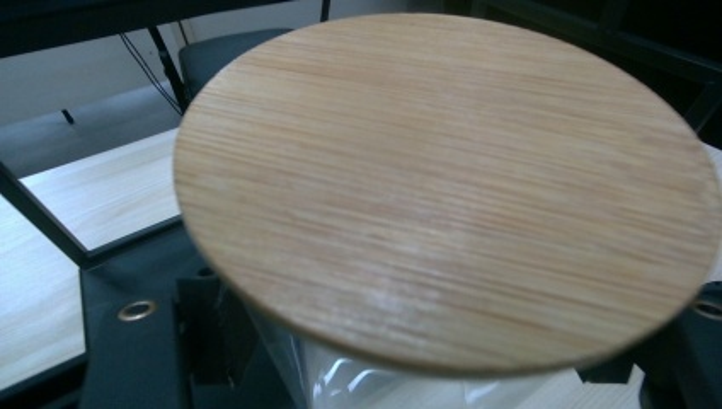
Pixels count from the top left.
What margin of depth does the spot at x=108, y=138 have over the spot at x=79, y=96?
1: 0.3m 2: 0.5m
1: 0.3m

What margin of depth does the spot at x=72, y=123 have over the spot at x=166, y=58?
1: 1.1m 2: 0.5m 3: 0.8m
3: 0.8m

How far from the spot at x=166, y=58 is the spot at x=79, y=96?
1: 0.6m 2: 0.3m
1: 0.6m

